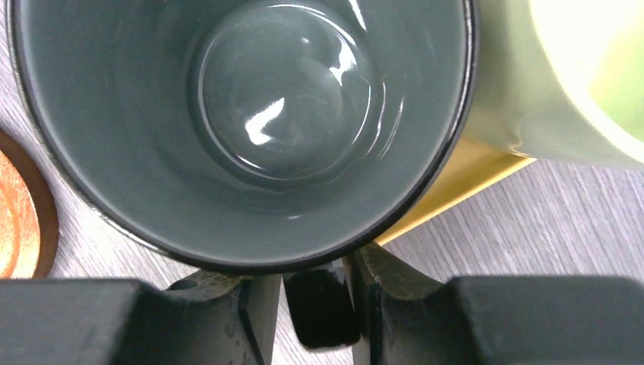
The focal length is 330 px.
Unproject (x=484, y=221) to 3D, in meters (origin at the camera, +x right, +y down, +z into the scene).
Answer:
(0.081, 0.017, 0.159)

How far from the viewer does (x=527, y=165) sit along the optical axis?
154 mm

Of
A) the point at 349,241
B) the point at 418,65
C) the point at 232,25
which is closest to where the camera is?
the point at 349,241

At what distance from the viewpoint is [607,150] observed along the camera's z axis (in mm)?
67

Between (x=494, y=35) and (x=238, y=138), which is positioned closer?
(x=494, y=35)

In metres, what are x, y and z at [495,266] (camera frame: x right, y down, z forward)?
(0.089, 0.040, 0.163)

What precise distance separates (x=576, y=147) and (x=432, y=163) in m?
0.035

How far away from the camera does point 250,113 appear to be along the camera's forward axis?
0.132 m

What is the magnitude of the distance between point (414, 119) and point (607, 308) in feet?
0.219

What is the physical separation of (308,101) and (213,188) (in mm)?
52

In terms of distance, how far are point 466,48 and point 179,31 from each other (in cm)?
9.4

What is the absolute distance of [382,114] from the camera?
0.122 meters

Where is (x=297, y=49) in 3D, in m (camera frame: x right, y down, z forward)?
(-0.008, -0.055, 0.130)

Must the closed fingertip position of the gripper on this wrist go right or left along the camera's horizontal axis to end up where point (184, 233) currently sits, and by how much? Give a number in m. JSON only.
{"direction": "left", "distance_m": 0.028}

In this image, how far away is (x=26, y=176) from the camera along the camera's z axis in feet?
0.489

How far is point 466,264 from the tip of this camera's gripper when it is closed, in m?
0.081

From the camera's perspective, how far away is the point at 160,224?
7.5 centimetres

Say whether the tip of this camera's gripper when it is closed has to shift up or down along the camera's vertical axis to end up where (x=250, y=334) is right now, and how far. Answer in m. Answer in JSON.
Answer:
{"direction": "down", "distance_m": 0.018}

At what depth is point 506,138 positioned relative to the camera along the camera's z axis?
0.336 ft

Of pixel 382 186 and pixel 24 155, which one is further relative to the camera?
pixel 24 155

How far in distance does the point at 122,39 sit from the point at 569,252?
0.680ft

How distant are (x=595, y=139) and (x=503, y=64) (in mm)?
25

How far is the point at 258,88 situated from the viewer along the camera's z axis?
131mm

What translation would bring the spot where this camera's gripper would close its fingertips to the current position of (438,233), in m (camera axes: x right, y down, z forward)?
(0.062, 0.005, 0.010)

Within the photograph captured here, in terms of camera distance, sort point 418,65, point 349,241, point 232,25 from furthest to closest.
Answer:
point 232,25, point 418,65, point 349,241

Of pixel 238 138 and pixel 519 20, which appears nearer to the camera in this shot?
pixel 519 20

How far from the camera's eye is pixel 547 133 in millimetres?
78
